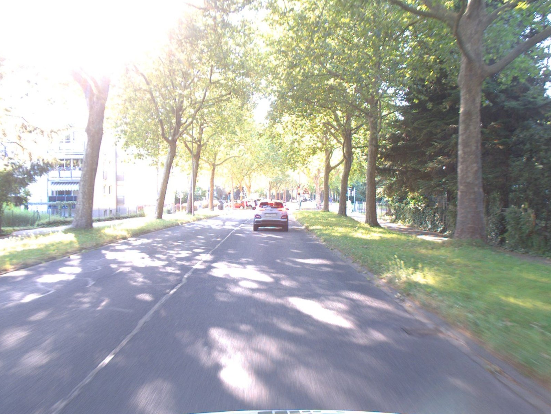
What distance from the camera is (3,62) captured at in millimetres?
17483

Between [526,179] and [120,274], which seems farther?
[526,179]

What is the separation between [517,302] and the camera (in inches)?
286

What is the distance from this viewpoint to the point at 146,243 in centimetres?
1930

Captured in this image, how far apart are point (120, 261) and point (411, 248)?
777 centimetres

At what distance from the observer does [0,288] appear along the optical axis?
931 centimetres

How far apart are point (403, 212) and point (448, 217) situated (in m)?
13.2

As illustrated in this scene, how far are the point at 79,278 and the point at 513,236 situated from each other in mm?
18886

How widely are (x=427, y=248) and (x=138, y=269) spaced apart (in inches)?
305

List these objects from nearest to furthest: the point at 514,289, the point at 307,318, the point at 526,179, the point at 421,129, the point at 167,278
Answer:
1. the point at 307,318
2. the point at 514,289
3. the point at 167,278
4. the point at 526,179
5. the point at 421,129

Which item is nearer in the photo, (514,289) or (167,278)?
(514,289)

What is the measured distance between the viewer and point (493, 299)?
24.7 ft

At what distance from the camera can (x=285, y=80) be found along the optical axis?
31.6 metres

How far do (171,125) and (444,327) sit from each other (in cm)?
3646

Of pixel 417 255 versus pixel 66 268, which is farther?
pixel 417 255

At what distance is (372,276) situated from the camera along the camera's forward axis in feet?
36.8

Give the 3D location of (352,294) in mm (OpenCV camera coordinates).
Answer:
(1276, 1378, 9228)

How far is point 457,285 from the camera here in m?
8.74

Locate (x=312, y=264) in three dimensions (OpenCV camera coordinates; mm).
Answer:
(889, 1295, 13283)

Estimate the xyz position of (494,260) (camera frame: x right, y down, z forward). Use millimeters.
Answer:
(4623, 1086, 11759)

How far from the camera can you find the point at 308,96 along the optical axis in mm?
31874

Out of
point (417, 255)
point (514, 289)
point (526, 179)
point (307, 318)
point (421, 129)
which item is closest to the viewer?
point (307, 318)

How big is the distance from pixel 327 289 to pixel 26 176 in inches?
965
